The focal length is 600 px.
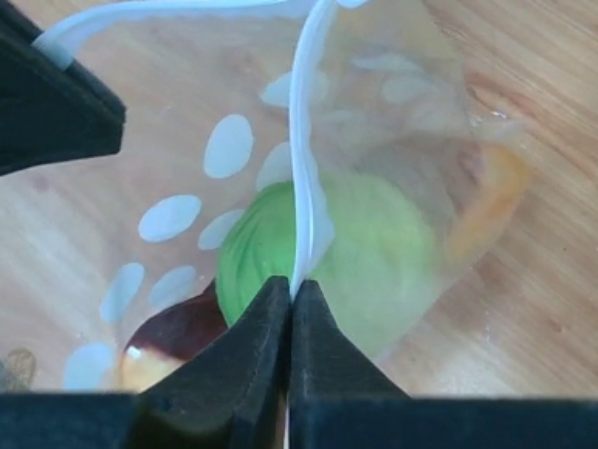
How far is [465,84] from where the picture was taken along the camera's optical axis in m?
0.405

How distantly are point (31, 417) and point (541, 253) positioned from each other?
39.1cm

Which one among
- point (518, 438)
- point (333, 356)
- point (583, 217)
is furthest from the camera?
point (583, 217)

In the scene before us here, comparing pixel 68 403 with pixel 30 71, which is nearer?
pixel 68 403

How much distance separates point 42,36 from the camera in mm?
168

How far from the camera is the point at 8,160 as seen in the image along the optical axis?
178 millimetres

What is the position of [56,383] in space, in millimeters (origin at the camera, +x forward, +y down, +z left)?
(423, 110, 168)

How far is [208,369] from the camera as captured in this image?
90mm

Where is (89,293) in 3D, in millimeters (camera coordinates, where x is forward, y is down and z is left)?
(426, 48, 146)

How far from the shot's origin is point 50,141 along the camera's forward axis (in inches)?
7.19

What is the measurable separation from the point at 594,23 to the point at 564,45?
25 mm

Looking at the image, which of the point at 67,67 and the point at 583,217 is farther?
the point at 583,217

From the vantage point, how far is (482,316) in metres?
0.386

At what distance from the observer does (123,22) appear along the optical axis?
6.90 inches

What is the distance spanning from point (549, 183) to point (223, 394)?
14.11 inches

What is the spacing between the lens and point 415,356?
0.389 m

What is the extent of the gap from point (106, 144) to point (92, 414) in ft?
0.563

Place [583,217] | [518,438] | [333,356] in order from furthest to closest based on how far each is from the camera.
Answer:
[583,217], [333,356], [518,438]

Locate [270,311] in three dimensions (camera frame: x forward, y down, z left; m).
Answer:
(0.119, 0.017, 0.006)

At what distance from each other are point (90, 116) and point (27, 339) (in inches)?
11.82

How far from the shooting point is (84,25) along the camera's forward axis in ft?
0.556

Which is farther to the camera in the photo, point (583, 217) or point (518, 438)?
point (583, 217)

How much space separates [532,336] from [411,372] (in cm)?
8.0
